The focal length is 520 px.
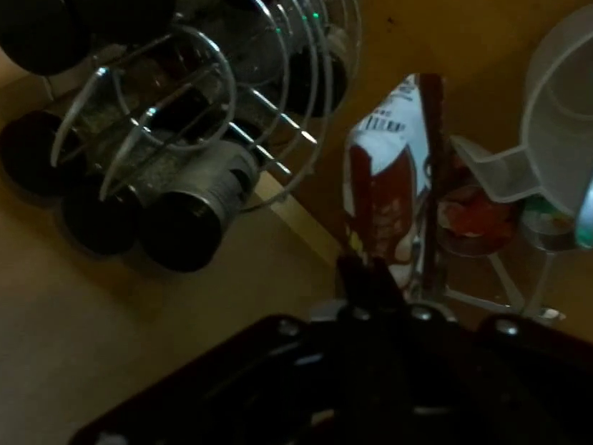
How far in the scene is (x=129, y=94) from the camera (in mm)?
316

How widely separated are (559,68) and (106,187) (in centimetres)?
32.7

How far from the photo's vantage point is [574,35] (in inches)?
12.01

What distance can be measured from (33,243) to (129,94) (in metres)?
0.105

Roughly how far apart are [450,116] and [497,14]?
8.2 centimetres

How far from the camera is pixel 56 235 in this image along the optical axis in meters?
0.307

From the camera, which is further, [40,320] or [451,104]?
[451,104]

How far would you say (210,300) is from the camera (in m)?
0.367

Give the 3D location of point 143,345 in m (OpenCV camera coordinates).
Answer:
(-0.093, 0.074, 0.314)

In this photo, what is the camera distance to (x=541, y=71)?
315 millimetres

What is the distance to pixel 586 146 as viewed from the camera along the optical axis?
1.244ft

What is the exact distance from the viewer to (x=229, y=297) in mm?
381

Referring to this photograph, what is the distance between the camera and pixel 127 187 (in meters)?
0.279

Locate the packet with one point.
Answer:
(384,192)

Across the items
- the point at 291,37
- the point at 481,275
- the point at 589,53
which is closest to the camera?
the point at 291,37

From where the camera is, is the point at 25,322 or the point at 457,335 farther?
the point at 25,322

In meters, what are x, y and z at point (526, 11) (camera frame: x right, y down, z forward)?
(0.165, -0.151, 0.387)

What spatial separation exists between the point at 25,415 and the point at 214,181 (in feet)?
0.495
